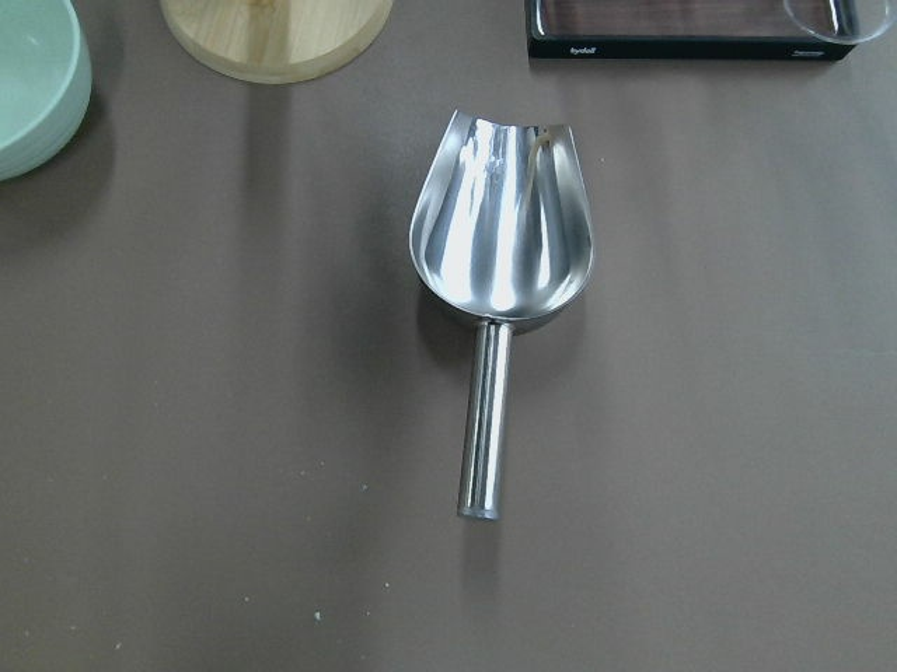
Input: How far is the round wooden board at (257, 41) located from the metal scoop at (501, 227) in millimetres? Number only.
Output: 194
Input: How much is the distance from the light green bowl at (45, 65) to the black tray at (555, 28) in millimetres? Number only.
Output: 308
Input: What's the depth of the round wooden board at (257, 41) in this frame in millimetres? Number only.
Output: 396
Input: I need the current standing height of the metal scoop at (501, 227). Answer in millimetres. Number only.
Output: 54
